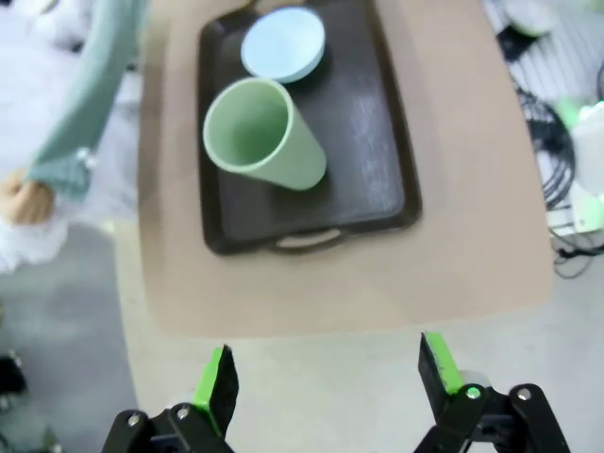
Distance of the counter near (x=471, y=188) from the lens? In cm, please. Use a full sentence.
The distance between the lens and the counter near (x=471, y=188) is 38.0 cm.
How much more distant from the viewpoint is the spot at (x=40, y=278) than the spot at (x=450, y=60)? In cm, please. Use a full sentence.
Compared with the spot at (x=450, y=60), the spot at (x=40, y=278) is farther from the lens by 156.8 cm.
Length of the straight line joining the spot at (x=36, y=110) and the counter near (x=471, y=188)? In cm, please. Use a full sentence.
Going straight from the spot at (x=36, y=110) to the counter near (x=471, y=188) covers 70.0 cm.
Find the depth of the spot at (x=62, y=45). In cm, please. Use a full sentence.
Looking through the camera, the spot at (x=62, y=45) is about 46.8 cm away.
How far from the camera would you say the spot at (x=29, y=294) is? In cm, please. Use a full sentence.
From where the picture was taken, the spot at (x=29, y=294) is about 201.3 cm away.
